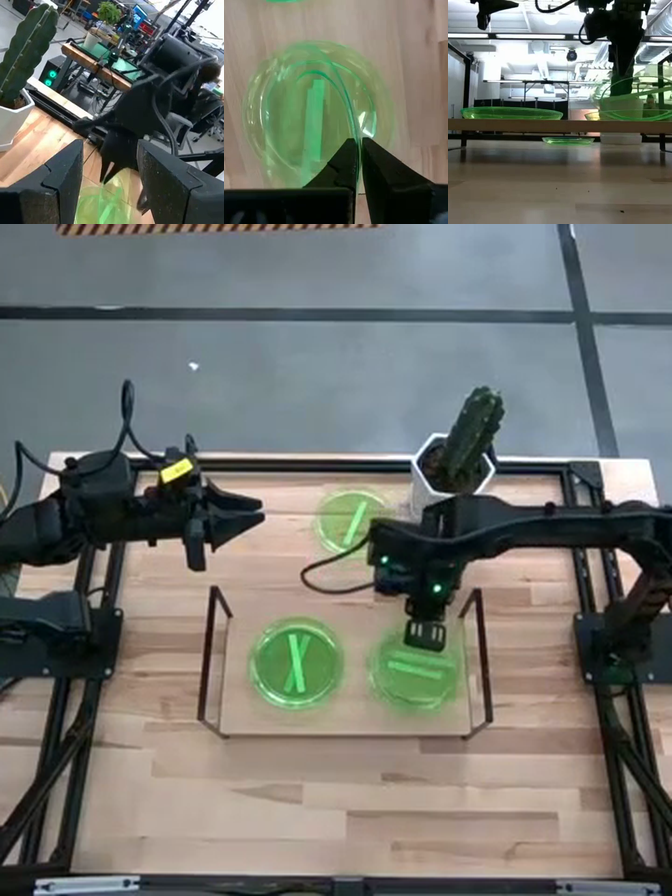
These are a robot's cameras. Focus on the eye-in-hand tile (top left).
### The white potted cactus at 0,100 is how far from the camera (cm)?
41.6 centimetres.

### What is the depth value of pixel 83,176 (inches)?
22.5 inches.

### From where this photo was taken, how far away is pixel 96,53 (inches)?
74.8 inches.

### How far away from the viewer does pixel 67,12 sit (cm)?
473.8 centimetres.

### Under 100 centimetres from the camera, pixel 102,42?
No.

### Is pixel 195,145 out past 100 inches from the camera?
Yes.

